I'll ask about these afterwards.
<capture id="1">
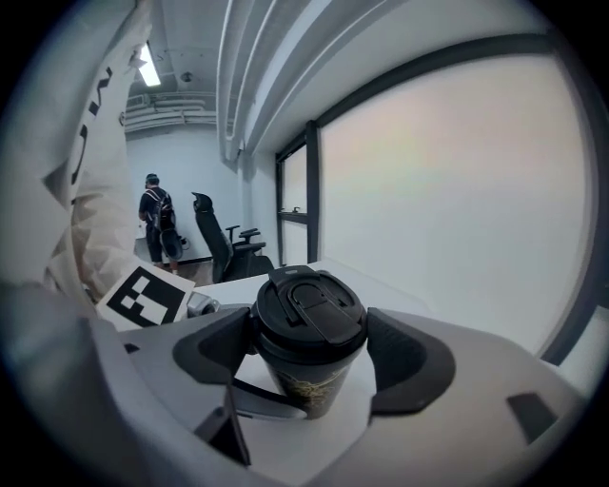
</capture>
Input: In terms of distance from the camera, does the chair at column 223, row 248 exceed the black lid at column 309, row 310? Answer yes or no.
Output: Yes.
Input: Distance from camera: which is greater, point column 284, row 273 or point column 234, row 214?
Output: Point column 234, row 214.
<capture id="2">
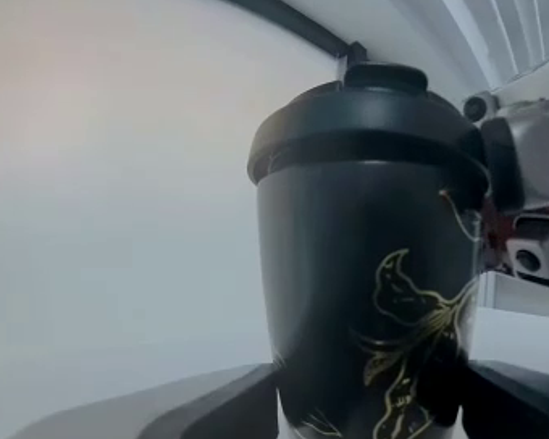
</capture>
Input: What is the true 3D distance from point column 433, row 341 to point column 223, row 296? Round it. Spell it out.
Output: Seventy-six centimetres.
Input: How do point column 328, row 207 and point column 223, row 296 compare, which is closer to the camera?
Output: Point column 328, row 207.
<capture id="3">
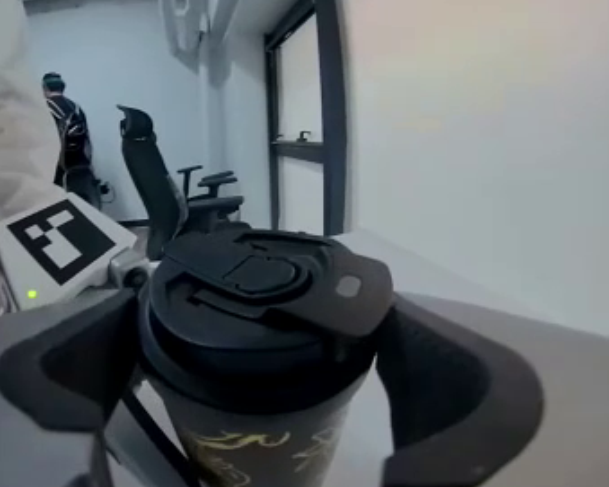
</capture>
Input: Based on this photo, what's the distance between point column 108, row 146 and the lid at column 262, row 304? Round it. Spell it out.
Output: Three hundred thirty-one centimetres.
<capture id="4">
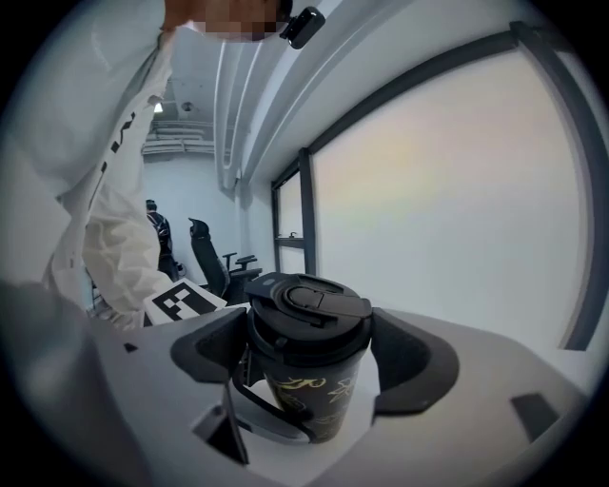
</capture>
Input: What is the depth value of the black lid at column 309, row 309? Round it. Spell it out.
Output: Nine centimetres.
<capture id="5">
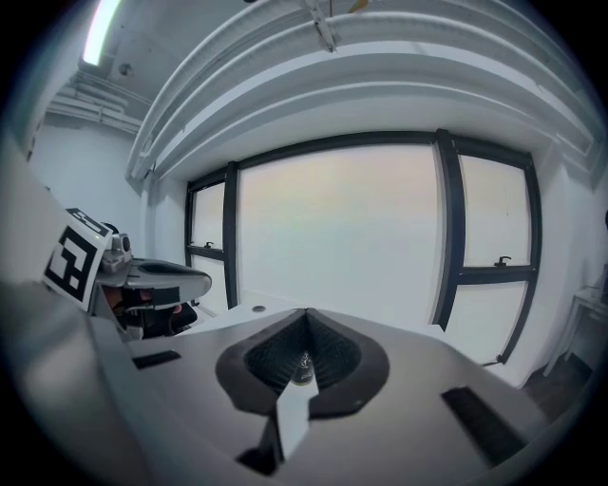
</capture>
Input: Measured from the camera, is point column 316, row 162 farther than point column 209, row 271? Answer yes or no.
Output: No.
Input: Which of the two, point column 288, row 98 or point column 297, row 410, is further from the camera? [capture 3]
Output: Point column 288, row 98.
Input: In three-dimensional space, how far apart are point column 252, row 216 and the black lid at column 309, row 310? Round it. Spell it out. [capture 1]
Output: Two hundred seventy-four centimetres.
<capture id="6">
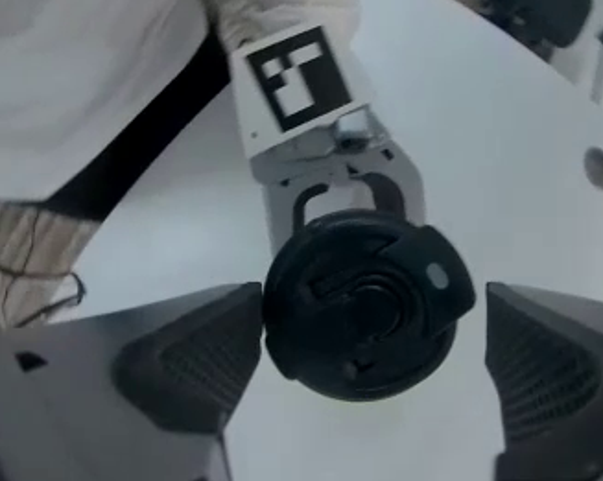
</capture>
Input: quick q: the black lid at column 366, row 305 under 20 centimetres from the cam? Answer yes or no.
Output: Yes.
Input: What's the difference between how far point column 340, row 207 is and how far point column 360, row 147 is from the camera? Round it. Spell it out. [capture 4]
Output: Twenty-two centimetres.
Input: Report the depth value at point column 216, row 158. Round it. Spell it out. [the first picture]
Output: Two hundred thirty-nine centimetres.
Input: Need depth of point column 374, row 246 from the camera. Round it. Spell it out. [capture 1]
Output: Eighty-five centimetres.
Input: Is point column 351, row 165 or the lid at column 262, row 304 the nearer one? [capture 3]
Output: The lid at column 262, row 304.
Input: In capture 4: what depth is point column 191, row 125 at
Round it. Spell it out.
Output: One hundred sixty-seven centimetres.
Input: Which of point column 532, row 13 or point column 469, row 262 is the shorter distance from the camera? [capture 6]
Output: Point column 469, row 262.
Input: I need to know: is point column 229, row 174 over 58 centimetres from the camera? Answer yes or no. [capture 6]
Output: No.
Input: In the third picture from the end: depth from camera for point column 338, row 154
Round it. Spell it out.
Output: One hundred one centimetres.
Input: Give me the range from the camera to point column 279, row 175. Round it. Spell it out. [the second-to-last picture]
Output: One hundred fourteen centimetres.
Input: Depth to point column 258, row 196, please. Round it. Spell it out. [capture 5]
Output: One hundred twenty-three centimetres.
